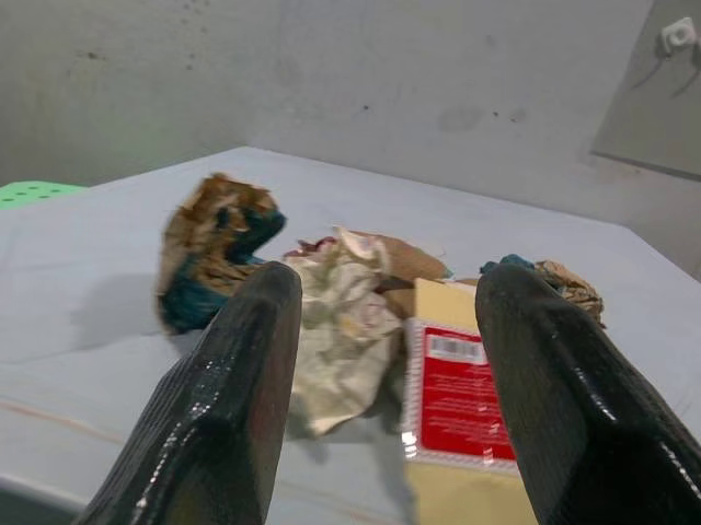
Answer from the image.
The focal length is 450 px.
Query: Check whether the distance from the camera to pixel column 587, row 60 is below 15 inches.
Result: nope
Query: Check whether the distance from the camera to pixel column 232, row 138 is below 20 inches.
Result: nope
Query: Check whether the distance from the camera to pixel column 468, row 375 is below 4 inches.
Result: nope
